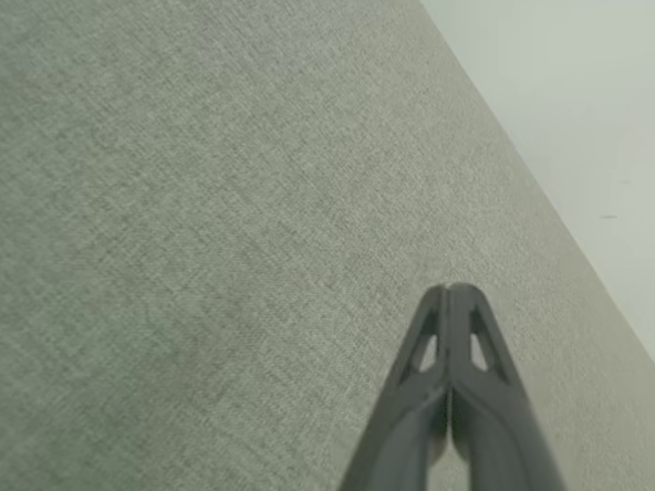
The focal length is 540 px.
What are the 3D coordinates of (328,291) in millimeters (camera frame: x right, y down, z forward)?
(1, 18, 215)

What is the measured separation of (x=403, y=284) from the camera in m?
0.249

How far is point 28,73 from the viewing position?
17.0 centimetres

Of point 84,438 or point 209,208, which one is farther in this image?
point 209,208

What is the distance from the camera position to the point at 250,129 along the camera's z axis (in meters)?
0.224

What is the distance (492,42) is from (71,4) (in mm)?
464

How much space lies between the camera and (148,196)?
0.178 m

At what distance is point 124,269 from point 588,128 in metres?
0.537

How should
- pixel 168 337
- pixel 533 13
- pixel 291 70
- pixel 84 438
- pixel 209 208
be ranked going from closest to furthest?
pixel 84 438 → pixel 168 337 → pixel 209 208 → pixel 291 70 → pixel 533 13

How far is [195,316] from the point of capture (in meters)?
0.170

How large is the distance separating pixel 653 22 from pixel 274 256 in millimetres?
498

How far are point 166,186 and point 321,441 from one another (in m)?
0.096

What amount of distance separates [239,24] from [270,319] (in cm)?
13.5

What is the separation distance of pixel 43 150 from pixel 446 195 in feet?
0.641

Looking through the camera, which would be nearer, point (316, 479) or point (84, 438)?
point (84, 438)

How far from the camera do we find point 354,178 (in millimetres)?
259

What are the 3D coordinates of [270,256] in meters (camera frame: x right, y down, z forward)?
(-0.019, 0.004, 0.202)

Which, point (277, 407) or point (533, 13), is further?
point (533, 13)

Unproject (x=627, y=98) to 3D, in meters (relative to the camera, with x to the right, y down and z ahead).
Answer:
(0.317, -0.159, 0.528)

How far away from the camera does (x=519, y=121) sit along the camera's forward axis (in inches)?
22.80

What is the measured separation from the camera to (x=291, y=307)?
198mm

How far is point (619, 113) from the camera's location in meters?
0.536

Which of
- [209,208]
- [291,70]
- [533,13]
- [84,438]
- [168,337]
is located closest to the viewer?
[84,438]
